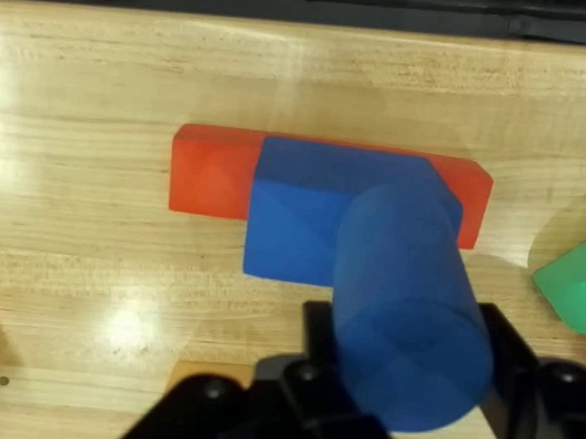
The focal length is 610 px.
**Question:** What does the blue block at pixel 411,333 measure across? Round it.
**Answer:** 0.03 metres, roughly.

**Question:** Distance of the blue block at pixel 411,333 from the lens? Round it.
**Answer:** 0.14 metres.

